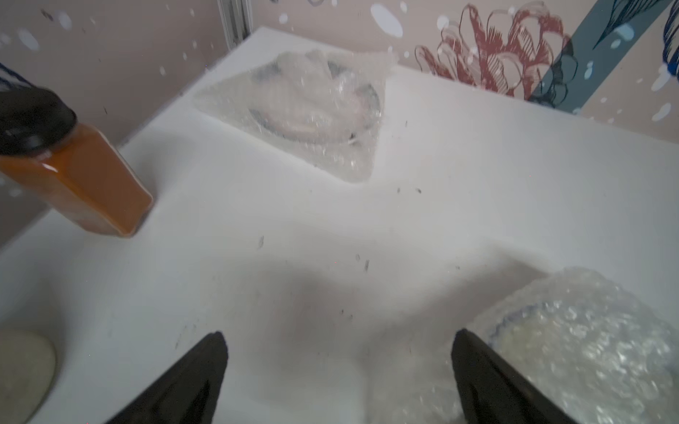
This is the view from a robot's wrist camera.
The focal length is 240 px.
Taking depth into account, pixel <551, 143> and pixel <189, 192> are 48.9 cm apart.
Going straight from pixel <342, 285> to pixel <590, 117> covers 53.1 cm.
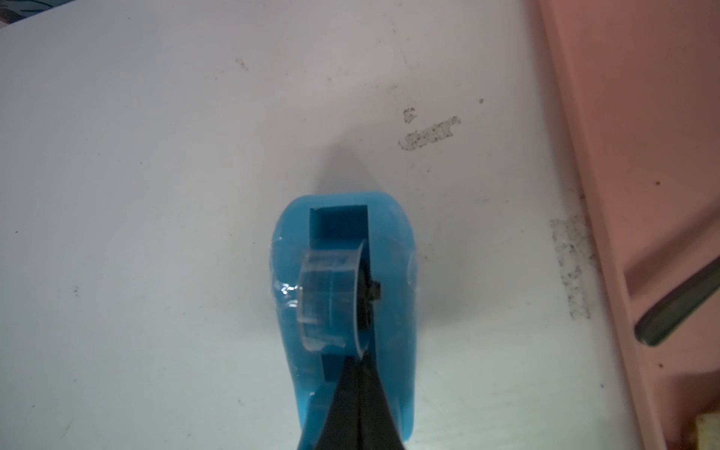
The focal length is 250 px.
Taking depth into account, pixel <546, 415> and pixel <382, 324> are 9.3 cm apart.
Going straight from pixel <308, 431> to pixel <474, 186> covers 12.2 cm.
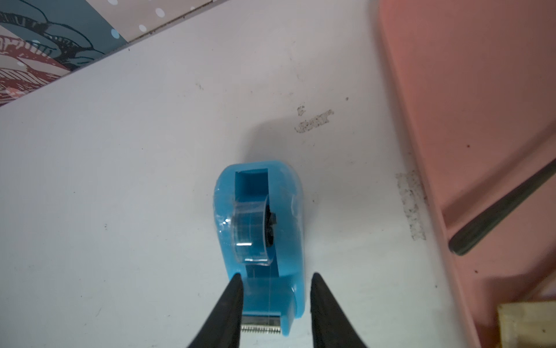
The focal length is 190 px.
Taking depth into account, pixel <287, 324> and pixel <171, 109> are 19.0 cm apart.
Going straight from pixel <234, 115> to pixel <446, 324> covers 20.8 cm.
